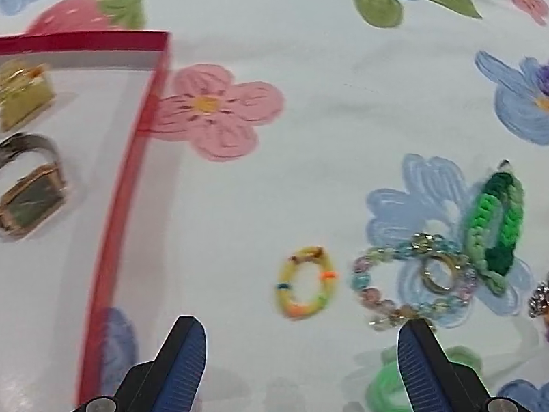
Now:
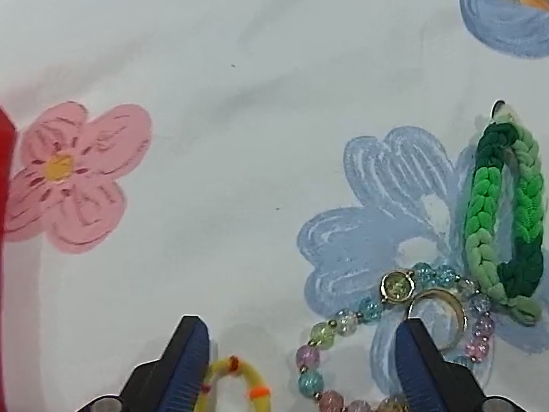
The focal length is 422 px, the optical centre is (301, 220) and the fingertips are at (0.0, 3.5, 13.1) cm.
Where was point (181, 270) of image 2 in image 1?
[289, 194]
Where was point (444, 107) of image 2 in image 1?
[469, 154]
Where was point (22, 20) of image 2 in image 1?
out of view
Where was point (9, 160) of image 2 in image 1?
[162, 86]
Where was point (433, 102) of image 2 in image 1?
[463, 149]
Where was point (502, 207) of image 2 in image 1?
[493, 222]
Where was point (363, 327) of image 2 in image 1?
[396, 261]
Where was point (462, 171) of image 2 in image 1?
[472, 194]
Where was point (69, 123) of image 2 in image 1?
[217, 79]
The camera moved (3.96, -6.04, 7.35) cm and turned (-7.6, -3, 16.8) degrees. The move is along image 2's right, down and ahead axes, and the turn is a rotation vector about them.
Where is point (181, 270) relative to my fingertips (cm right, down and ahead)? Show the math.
In image 1: (289, 194)
Lens distortion: small
Without the rotation = (289, 194) rotated by (7.6, 3, -16.8) degrees = (295, 139)
Disparity in y = 139 - 270 = -131 px
Pixels from centre = 139 - 220 = -81 px
Depth = (focal length × move down - pixels from centre × move ahead) / disparity = (422 × (-6.04) - (-81) × 7.35) / (-131) = (-2548.88 - (-595.35)) / (-131) = -1953.53 / (-131) = 14.9 cm
Right of the camera = (x - centre x) × depth / focal length = (181 - 301) × 14.9 / 422 = -4.2 cm
Down from the camera = (y - centre y) × depth / focal length = (270 - 220) × 14.9 / 422 = 1.8 cm
From the fingertips = (right, down, depth) - fingertips = (-4.2, 1.8, 14.9) - (0.0, 3.5, 13.1) = (-4.2, -1.7, 1.8) cm
Between the fingers? no
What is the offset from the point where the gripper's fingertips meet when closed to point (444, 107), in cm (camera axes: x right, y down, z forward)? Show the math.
In image 1: (469, 154)
Lens distortion: large, but it has little effect on this depth
Without the rotation = (469, 154) rotated by (7.6, 3, -16.8) degrees = (465, 41)
Disparity in y = 41 - 107 = -66 px
Pixels from centre = 41 - 220 = -179 px
Depth = (focal length × move down - pixels from centre × move ahead) / disparity = (422 × (-6.04) - (-179) × 7.35) / (-66) = (-2548.88 - (-1315.65)) / (-66) = -1233.23 / (-66) = 18.7 cm
Right of the camera ≈ 6.8 cm
Down from the camera ≈ -5.3 cm
From the fingertips = (right, down, depth) - fingertips = (6.8, -5.3, 18.7) - (0.0, 3.5, 13.1) = (6.8, -8.8, 5.6) cm
Between the fingers? no
